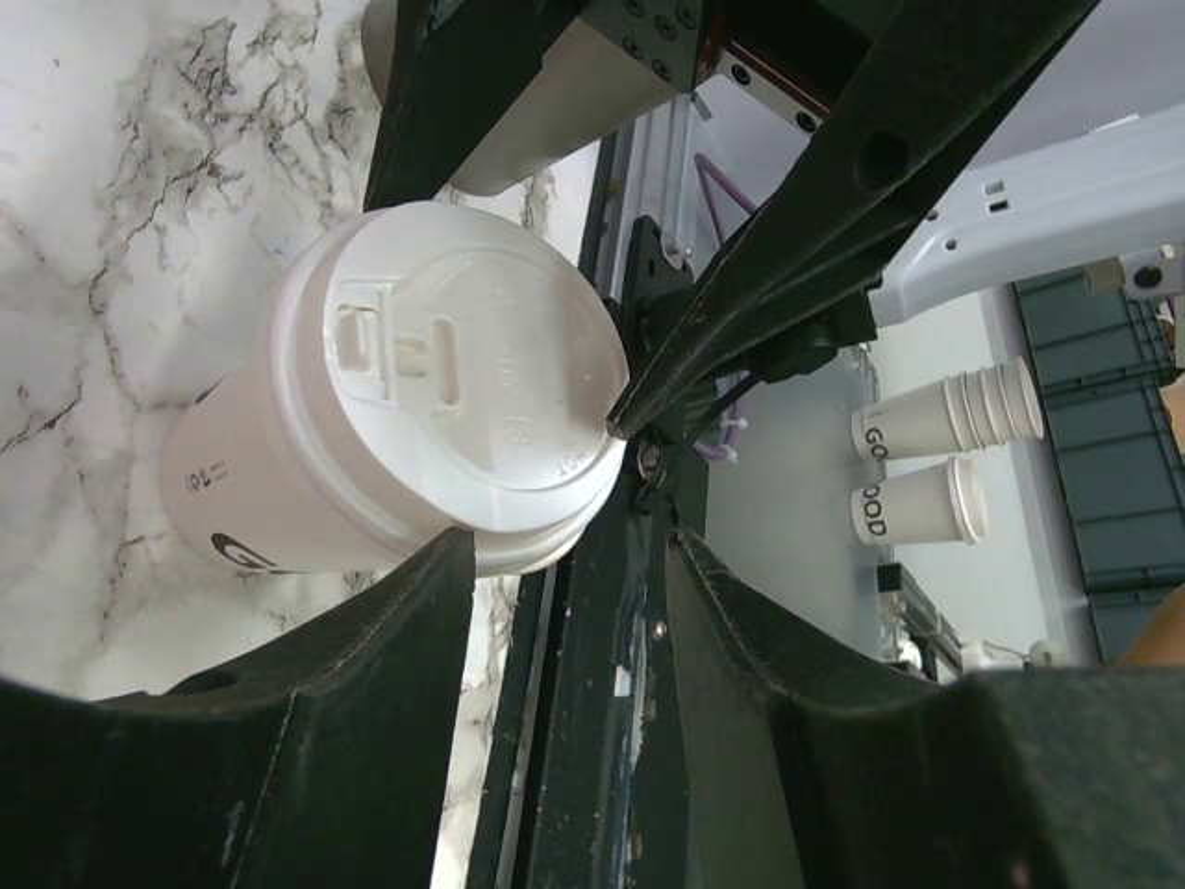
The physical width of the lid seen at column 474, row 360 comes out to 7.6 cm.
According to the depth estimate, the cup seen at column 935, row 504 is 71.6 cm from the camera.
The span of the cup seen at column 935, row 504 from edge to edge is 7.2 cm.
